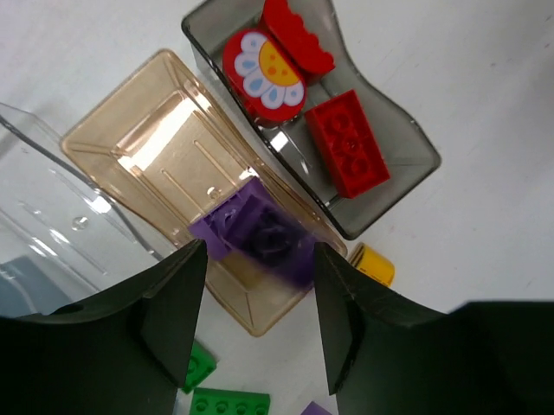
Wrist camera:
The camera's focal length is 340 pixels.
how far away is the spot at (132, 271) from the spot at (367, 351)
Measure in centimetres. Digits only.
23.0
Between the spot at (367, 351) and the spot at (132, 271), which is at greater depth?
spot at (132, 271)
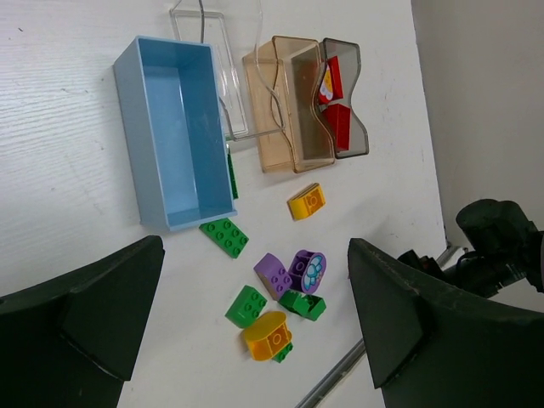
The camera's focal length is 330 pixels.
how far away is the spot at (185, 96) from the spot at (257, 312)
Measure in centimetres. Digits only.
27.5
Between the spot at (185, 96) and the spot at (426, 341), which is at greater depth?
spot at (185, 96)
